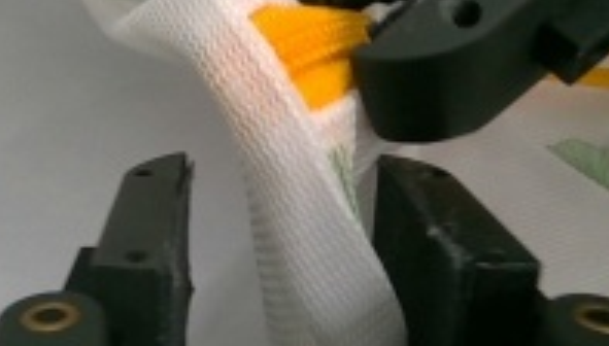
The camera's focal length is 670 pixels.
Operator: What distance separates pixel (455, 264) from the camera? In inches, please.
Robot: 3.0 in.
Operator: What's the camera depth reading for the bag at (319, 341)? In inches, please.
Robot: 3.3 in.
Operator: In this picture, how far from the camera is pixel (533, 140)? In inches, please.
Robot: 8.5 in.
Operator: delta depth pixel (564, 100) vs pixel (78, 78)? In inches, please.
Robot: 2.4 in.
